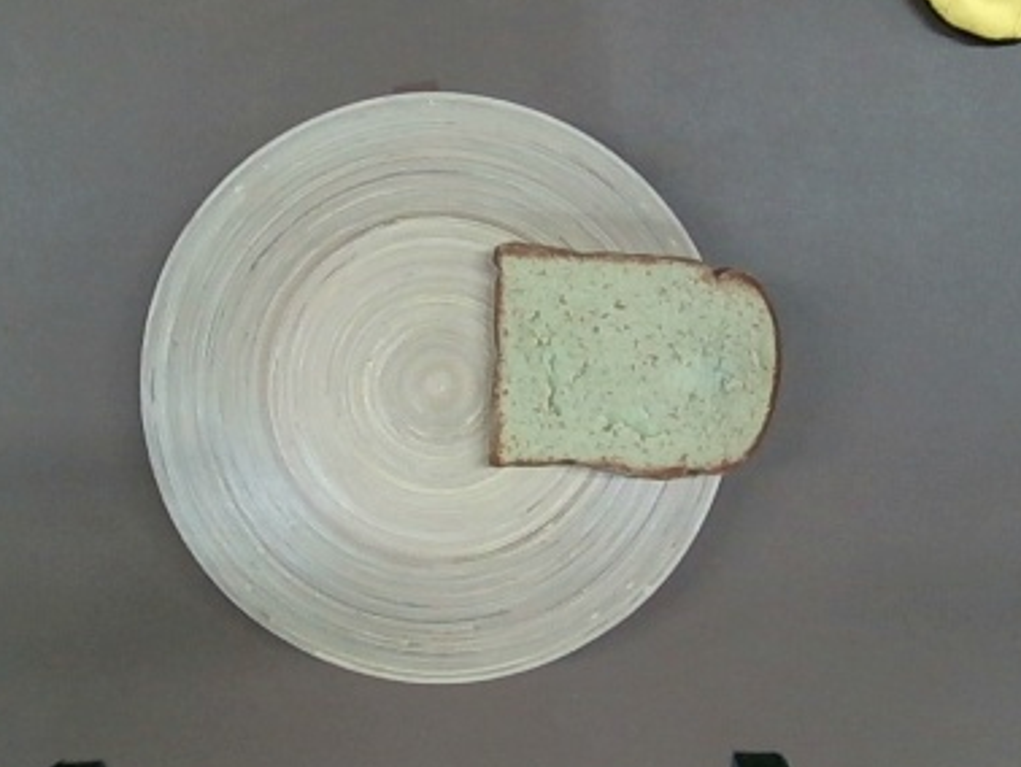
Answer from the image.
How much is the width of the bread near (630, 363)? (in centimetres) I'd say 14.1 cm.
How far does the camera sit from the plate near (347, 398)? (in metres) About 0.561 m.
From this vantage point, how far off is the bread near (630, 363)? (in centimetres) Looks like 52.1 cm.
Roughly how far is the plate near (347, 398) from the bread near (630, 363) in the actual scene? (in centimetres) roughly 15.3 cm
